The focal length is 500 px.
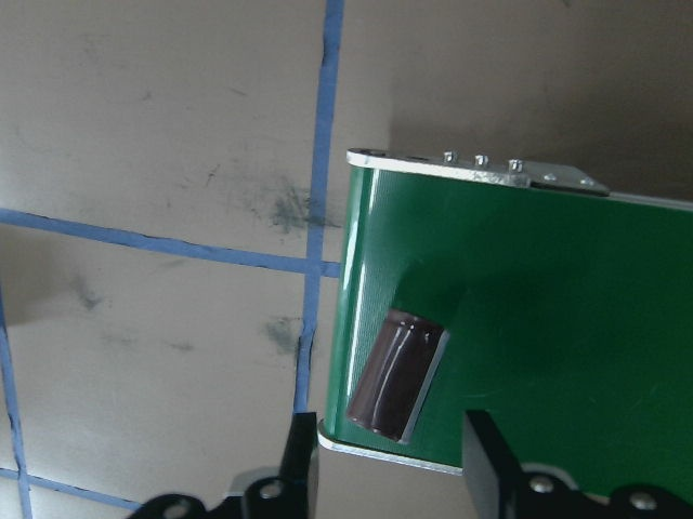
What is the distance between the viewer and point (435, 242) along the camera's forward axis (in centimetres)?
22.5

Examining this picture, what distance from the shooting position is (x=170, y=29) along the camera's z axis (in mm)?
300

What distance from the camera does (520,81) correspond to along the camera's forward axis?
0.892 feet

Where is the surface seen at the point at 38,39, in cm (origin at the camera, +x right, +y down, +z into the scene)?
(-20.0, -14.0, 31.8)

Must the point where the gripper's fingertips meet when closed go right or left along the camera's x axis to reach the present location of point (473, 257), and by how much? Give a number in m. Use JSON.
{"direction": "right", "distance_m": 0.043}

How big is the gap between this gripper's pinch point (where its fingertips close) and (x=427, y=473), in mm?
226

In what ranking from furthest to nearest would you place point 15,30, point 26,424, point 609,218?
point 26,424 → point 15,30 → point 609,218

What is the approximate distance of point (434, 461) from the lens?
0.26 meters

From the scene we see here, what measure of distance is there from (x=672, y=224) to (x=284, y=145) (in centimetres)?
20.9

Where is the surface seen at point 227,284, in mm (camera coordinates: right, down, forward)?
(-85, 18, 345)

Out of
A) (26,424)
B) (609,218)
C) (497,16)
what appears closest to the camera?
(609,218)

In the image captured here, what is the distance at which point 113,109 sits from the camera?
0.32m

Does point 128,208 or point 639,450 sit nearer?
point 639,450

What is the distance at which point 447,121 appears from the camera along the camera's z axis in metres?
0.28

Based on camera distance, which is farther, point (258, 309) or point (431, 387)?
point (258, 309)

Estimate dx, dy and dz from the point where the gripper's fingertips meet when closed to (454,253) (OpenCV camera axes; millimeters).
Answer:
(34, -61, 65)

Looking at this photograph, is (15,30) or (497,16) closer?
(497,16)

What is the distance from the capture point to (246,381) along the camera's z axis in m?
0.37

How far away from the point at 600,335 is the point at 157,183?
27.7 centimetres

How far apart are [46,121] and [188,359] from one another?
19.1cm

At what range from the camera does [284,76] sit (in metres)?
0.29

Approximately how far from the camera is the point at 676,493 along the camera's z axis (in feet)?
0.79

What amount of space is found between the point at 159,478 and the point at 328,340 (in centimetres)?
20.2

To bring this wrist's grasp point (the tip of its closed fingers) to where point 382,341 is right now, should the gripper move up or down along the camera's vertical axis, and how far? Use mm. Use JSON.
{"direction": "up", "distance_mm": 21}

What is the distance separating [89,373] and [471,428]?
1.146 ft

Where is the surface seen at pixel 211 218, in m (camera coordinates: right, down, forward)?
(-0.093, -0.026, 0.332)

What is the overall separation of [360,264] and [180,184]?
0.16 metres
